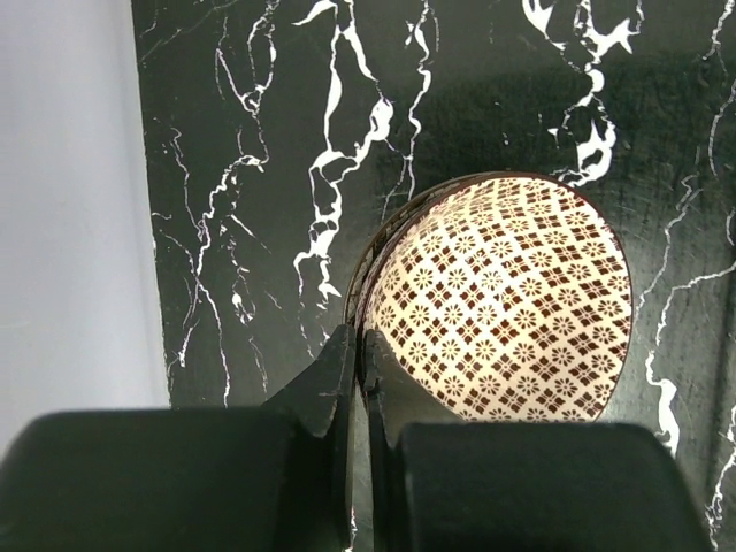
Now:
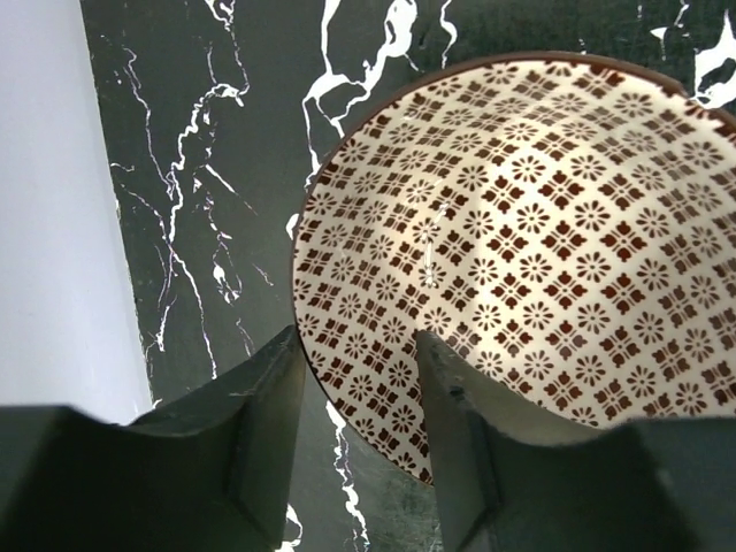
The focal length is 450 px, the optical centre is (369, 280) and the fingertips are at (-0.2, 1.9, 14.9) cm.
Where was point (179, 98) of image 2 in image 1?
[213, 165]
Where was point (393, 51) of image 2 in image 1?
[376, 136]
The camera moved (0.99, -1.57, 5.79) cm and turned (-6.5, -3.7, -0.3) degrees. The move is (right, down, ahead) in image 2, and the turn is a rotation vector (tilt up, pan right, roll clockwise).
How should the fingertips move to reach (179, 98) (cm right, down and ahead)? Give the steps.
Match in image 1: (213, 165)
Lens distortion: small
Without the rotation = (213, 165) rotated by (6.5, 3.7, 0.3) degrees = (241, 111)
Parallax in x = 241 − 179 = 62 px
Pixels from centre = 241 − 369 = -128 px
Depth = (focal length × move right − pixels from centre × move ahead) / parallax = (450 × 0.99 − (-128) × 5.79) / 62 = (445.5 − (-741.12)) / 62 = 1186.62 / 62 = 19.1 cm
Right of the camera ≈ -8.2 cm
Down from the camera ≈ -7.9 cm
Offset = (right, down, depth) − fingertips = (-8.2, -7.9, 19.1) − (-0.2, 1.9, 14.9) = (-8.0, -9.8, 4.2) cm
Between the fingers? no
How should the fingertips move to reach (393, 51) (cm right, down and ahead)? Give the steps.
Match in image 1: (376, 136)
Lens distortion: small, but the parallax is too slight for a reliable depth
Depth ≈ 16.5 cm
Right of the camera = (x − centre x) × depth / focal length = (393 − 369) × 16.5 / 450 = 0.9 cm
Down from the camera = (y − centre y) × depth / focal length = (51 − 280) × 16.5 / 450 = -8.4 cm
Offset = (right, down, depth) − fingertips = (0.9, -8.4, 16.5) − (-0.2, 1.9, 14.9) = (1.1, -10.3, 1.6) cm
Between the fingers? no
